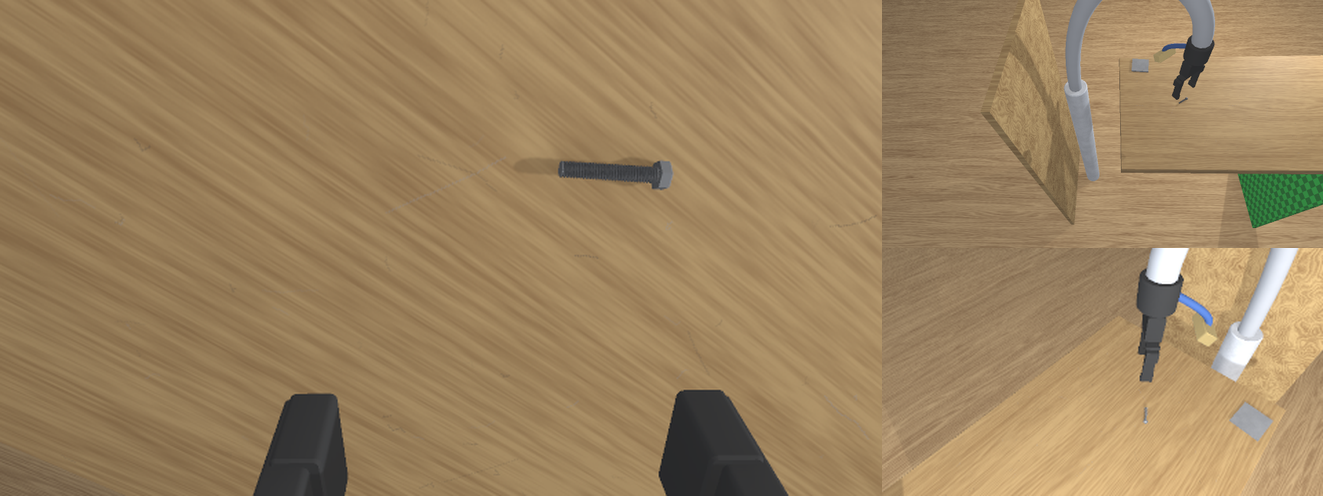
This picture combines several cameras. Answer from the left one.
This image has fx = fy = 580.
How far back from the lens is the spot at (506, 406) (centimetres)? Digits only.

26.2

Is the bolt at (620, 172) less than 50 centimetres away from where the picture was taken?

yes

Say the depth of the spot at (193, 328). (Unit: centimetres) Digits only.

23.9

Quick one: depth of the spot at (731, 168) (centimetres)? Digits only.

20.9

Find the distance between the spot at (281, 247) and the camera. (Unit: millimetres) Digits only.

222

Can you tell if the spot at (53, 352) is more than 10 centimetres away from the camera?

yes

